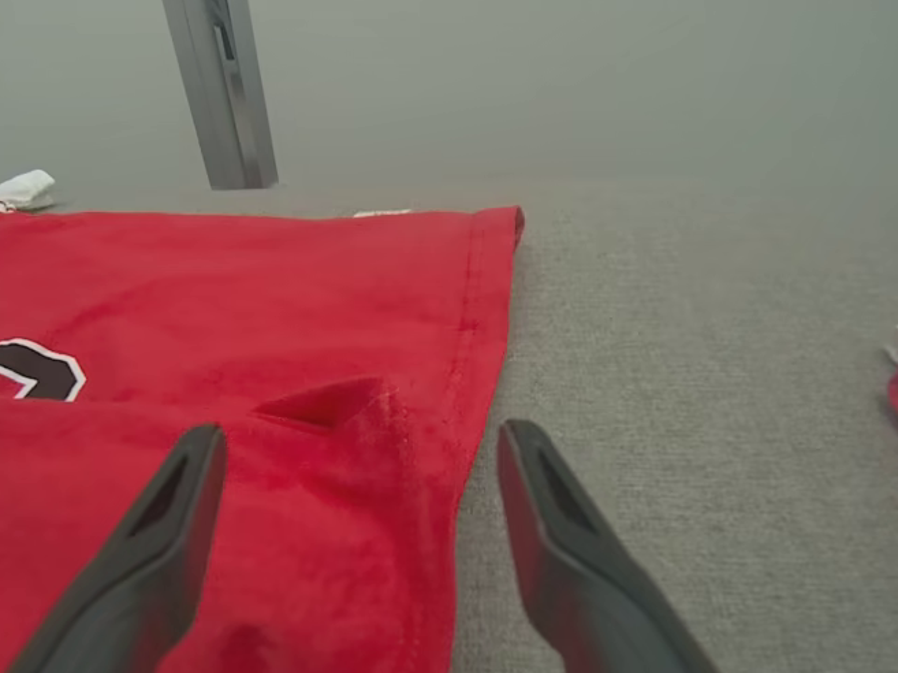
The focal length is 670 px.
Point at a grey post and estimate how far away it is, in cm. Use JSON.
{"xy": [204, 15], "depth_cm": 60.6}
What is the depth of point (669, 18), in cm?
54.4
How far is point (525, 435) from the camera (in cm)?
10.1
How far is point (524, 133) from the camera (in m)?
0.625
